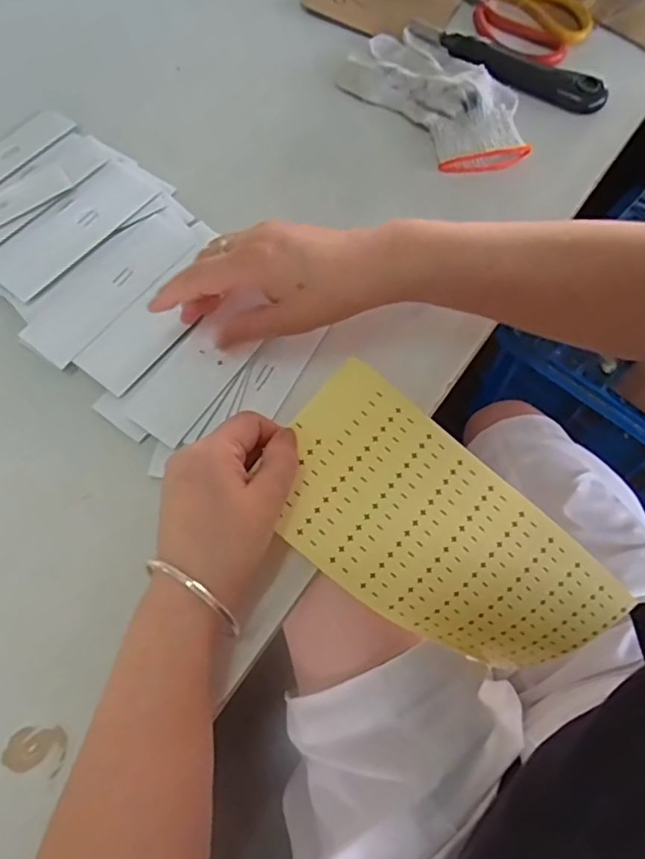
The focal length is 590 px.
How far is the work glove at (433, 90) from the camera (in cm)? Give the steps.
Opposite edges: (369, 39), (518, 161)
Physical size ≈ 16.4 cm
Size in the image = √((518 − 369)² + (161 − 39)²) = 193 px
Depth = focal length × physical size ÷ size in the image = 590 × 16.4 ÷ 193 = 50.1 cm
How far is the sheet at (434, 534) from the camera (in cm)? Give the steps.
Opposite edges: (293, 418), (576, 650)
Physical size ≈ 22.7 cm
Size in the image = √((576 − 293)² + (650 − 418)²) = 366 px
Depth = focal length × physical size ÷ size in the image = 590 × 22.7 ÷ 366 = 36.6 cm
